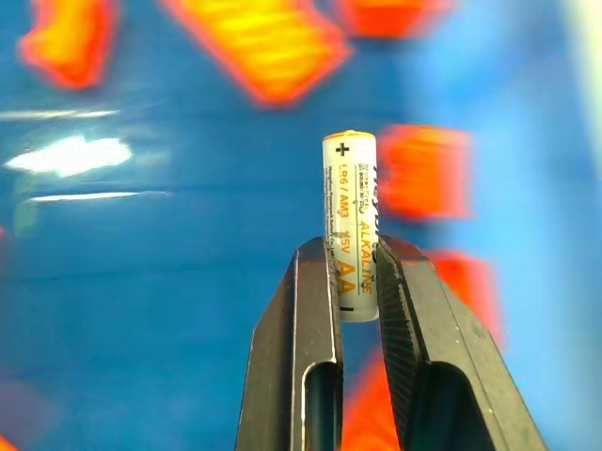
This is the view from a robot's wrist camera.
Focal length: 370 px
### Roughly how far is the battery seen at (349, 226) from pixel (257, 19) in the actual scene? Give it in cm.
9.5 centimeters

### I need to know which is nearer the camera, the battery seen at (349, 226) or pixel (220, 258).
the battery seen at (349, 226)

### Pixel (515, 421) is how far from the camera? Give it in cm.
5.2 centimeters

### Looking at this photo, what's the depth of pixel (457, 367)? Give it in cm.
5.7 centimeters

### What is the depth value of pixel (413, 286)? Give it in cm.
7.0 centimeters

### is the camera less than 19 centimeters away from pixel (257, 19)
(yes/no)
yes

